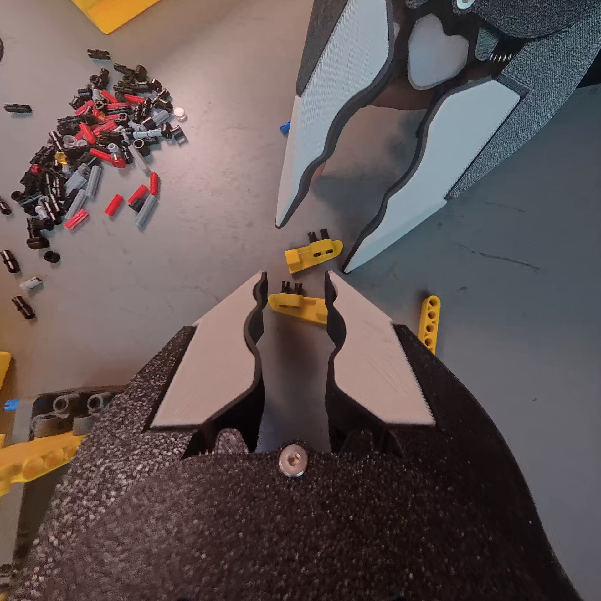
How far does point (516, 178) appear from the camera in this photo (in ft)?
0.568

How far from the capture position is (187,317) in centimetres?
16.1

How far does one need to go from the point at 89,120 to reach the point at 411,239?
0.245 m

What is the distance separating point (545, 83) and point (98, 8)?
0.296m

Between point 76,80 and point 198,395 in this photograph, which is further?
point 76,80

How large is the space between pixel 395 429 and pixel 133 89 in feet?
0.904

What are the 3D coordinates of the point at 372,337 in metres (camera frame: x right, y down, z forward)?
(0.026, 0.013, 0.089)

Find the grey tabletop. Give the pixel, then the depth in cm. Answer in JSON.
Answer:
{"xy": [211, 260], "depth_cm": 16.8}

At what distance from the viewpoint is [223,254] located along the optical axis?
0.553ft

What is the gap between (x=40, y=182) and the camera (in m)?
0.177

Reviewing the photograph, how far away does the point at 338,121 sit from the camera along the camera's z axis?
0.118 metres

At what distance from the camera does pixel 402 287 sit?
161mm

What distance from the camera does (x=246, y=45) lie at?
0.202 metres

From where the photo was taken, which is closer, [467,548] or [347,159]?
[467,548]

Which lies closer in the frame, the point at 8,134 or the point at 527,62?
the point at 527,62

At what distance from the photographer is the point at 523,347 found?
15.1 centimetres

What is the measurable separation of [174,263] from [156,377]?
4.45 inches

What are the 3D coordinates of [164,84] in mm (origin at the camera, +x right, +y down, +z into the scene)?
(-106, -169, 197)
